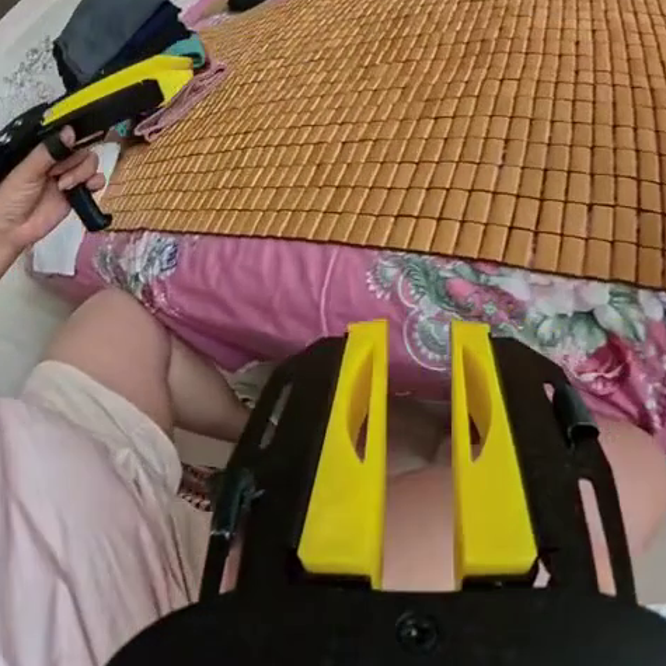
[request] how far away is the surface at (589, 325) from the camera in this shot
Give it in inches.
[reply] Its depth is about 10.2 inches.
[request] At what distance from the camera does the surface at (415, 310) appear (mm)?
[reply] About 337 millimetres from the camera.
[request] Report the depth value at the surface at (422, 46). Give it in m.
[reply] It's 0.494 metres away.
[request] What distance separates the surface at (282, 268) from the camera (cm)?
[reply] It's about 42.6 centimetres away.
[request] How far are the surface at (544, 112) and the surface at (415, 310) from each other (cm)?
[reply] That's roughly 26.8 centimetres.
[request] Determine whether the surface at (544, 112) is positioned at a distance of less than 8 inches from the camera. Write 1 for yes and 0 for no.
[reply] 0
